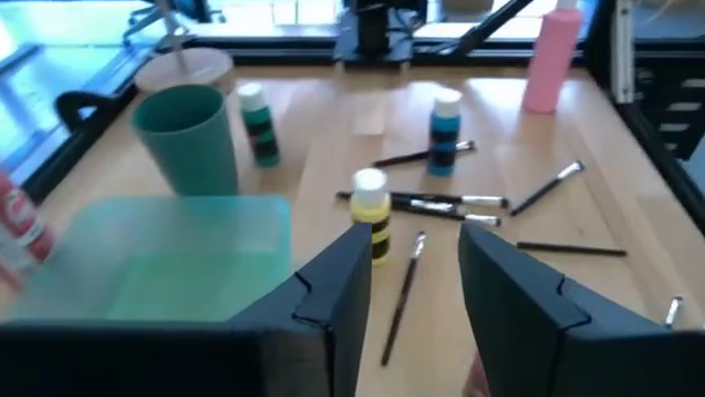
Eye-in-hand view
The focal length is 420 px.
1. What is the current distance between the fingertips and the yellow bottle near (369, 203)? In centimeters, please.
23.7 cm
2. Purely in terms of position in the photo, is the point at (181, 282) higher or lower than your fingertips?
lower
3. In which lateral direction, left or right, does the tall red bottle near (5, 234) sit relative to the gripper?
left
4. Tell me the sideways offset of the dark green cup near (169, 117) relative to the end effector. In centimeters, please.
left: 21.7 cm
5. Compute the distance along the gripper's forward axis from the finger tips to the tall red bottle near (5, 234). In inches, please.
7.4 in
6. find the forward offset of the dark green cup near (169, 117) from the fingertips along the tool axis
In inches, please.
12.2 in
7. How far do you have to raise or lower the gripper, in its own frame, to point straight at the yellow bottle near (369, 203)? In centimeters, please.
down: 9.0 cm
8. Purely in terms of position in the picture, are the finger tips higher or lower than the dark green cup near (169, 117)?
lower
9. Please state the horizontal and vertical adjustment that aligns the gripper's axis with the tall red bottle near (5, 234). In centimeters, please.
left: 29.9 cm / down: 10.3 cm
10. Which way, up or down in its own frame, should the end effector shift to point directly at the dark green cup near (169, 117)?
down
